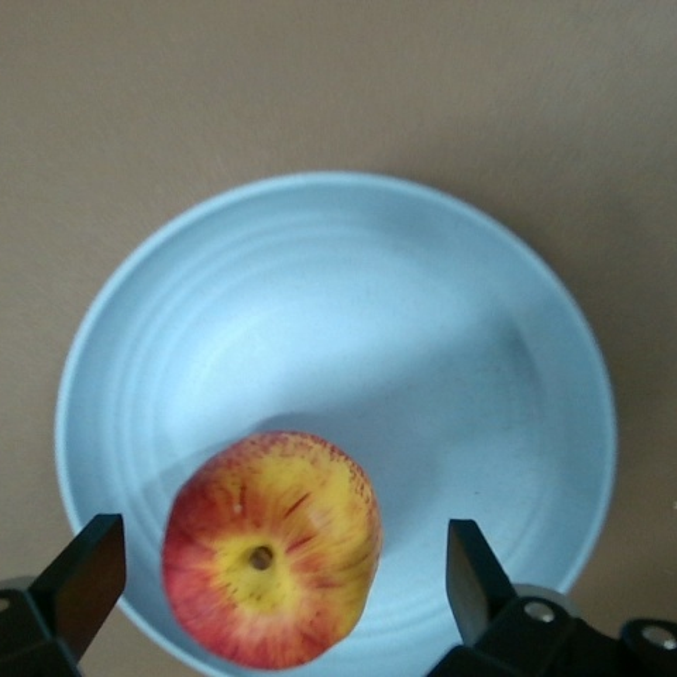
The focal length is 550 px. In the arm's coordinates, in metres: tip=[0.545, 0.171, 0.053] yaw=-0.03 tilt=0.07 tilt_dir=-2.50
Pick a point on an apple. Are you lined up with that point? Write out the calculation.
Apple: at (275, 535)
Spot straight below the gripper: (287, 551)
Offset right in the picture ≈ -0.003 m
Offset up in the picture ≈ 0.006 m
Picture right, in the arm's axes = (cos(yaw), sin(yaw)) = (cos(-0.03), sin(-0.03)) = (1.000, -0.030)
Picture up, in the arm's axes = (-sin(yaw), cos(yaw)) = (0.030, 1.000)
Move = offset right × picture right + offset up × picture up = -0.003 × (1.000, -0.030) + 0.006 × (0.030, 1.000) = (-0.003, 0.006) m
Goal = tip + move = (0.545, 0.171) + (-0.003, 0.006) = (0.542, 0.177) m
Distance to move = √((-0.003)² + 0.006²) = 0.007 m
Lined up (within 0.02 m)? 0.007 < 0.02, so yes
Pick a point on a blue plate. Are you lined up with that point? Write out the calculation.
Blue plate: at (363, 310)
Spot straight below the gripper: (287, 551)
Offset right in the picture ≈ 0.024 m
Offset up in the picture ≈ 0.069 m
Picture right, in the arm's axes = (cos(yaw), sin(yaw)) = (cos(-0.03), sin(-0.03)) = (1.000, -0.030)
Picture up, in the arm's axes = (-sin(yaw), cos(yaw)) = (0.030, 1.000)
Move = offset right × picture right + offset up × picture up = 0.024 × (1.000, -0.030) + 0.069 × (0.030, 1.000) = (0.026, 0.068) m
Goal = tip + move = (0.545, 0.171) + (0.026, 0.068) = (0.571, 0.239) m
Distance to move = √(0.026² + 0.068²) = 0.073 m
Lined up (within 0.02 m)? 0.073 ≥ 0.02, so no
